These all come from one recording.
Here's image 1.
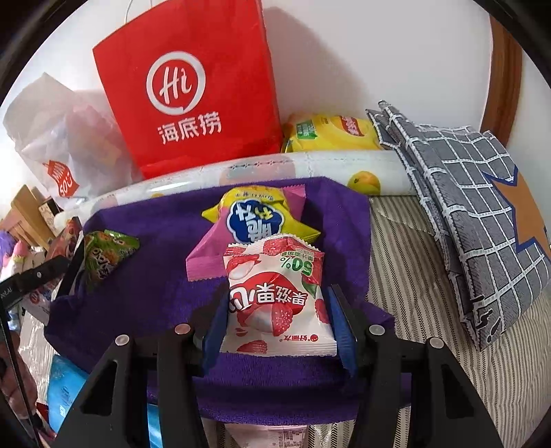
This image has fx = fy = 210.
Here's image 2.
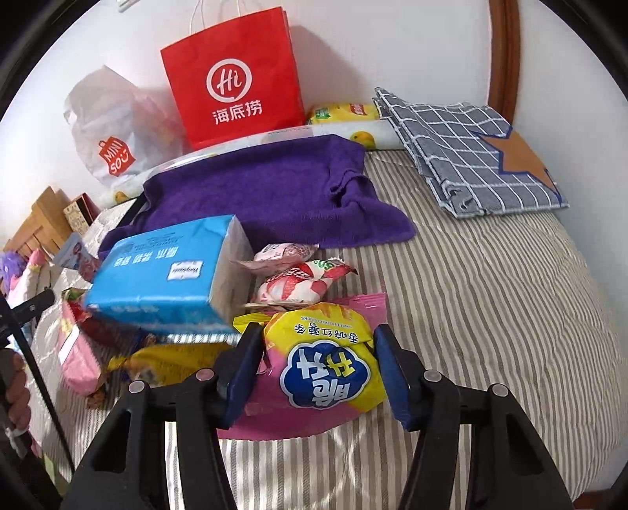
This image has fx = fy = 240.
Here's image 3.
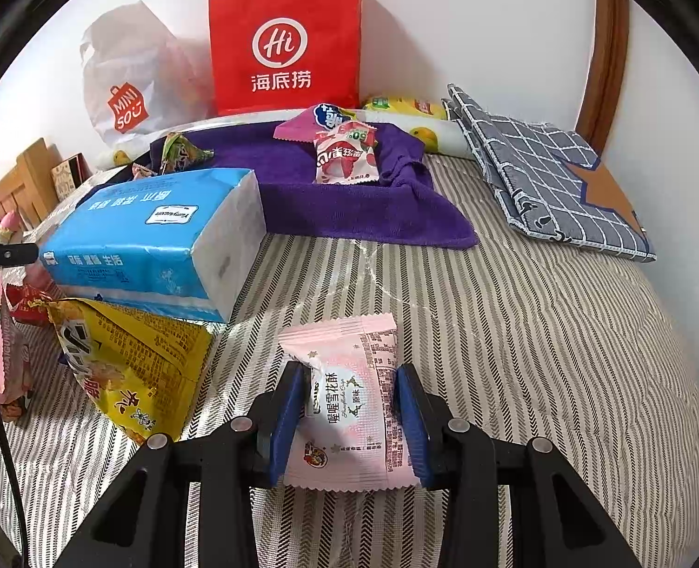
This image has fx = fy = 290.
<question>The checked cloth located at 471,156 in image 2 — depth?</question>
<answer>273 mm.</answer>
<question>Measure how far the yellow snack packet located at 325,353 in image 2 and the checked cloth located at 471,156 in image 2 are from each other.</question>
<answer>342 mm.</answer>
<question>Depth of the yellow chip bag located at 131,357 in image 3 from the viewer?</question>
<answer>84 mm.</answer>
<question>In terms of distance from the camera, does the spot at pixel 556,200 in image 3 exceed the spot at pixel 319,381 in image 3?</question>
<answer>Yes.</answer>
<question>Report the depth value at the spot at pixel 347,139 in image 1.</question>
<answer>257 mm.</answer>
